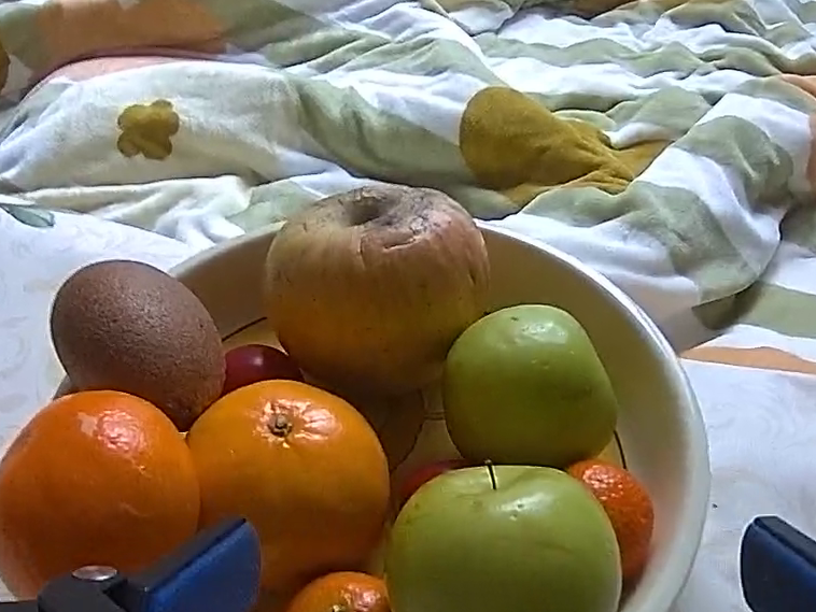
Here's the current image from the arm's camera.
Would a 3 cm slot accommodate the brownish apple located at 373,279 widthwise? No.
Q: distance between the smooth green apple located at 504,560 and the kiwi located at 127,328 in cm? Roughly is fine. Estimated: 12 cm.
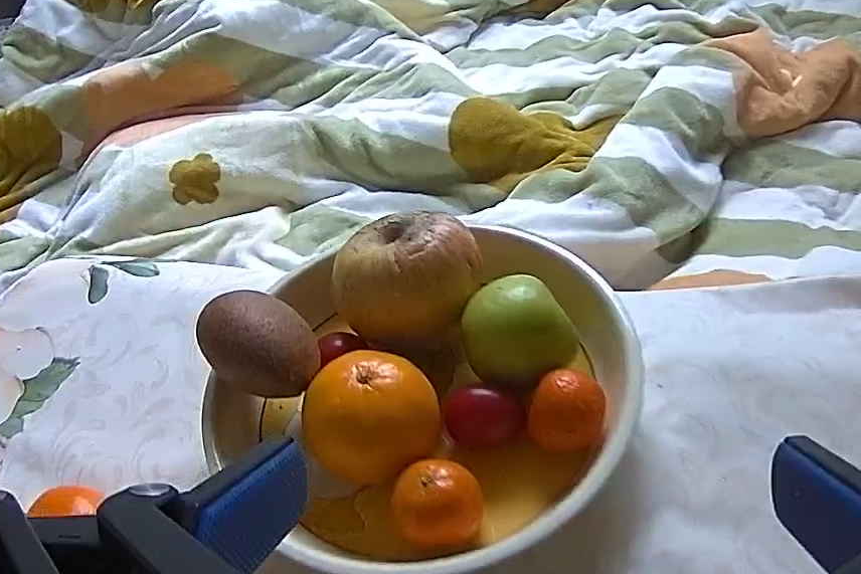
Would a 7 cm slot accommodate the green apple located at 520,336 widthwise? Yes.
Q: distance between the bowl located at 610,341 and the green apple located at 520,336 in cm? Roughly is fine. Estimated: 4 cm.
